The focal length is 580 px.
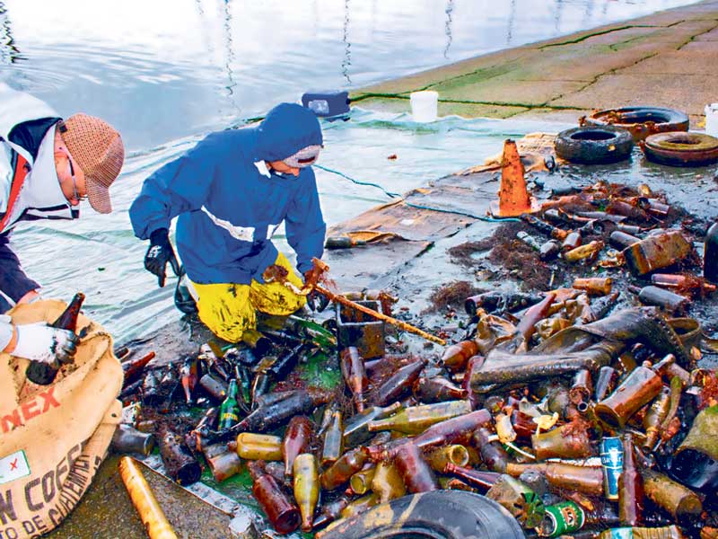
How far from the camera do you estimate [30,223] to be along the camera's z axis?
651 centimetres

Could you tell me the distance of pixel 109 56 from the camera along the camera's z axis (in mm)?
15695

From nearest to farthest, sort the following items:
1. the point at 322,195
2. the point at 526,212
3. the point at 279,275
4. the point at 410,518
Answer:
the point at 410,518 < the point at 279,275 < the point at 526,212 < the point at 322,195

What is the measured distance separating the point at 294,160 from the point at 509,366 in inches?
82.5

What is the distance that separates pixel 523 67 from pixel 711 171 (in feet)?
25.5

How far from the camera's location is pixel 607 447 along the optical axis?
2.81m

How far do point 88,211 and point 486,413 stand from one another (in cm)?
557

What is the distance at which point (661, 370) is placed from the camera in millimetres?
3225

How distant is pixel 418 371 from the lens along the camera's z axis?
365 centimetres

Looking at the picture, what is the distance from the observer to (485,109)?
10562 millimetres

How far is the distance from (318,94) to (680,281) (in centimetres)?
687

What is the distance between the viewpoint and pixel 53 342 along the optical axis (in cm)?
292

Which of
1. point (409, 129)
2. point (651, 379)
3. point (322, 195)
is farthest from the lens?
point (409, 129)

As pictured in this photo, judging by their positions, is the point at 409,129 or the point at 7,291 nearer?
the point at 7,291

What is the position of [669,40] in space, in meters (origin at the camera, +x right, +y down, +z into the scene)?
(8.23, -6.06, 15.50)

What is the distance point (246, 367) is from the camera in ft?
13.5

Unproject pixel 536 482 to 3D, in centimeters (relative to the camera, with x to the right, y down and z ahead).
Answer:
(82, 99, 270)

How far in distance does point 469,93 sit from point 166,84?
22.2ft

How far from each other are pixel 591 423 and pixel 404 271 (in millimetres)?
2663

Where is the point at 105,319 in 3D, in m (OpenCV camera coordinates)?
(-2.18, 0.43, 5.03)

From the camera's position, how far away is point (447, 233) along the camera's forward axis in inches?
240

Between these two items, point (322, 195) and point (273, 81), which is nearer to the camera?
point (322, 195)

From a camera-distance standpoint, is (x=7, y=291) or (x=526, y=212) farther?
(x=526, y=212)
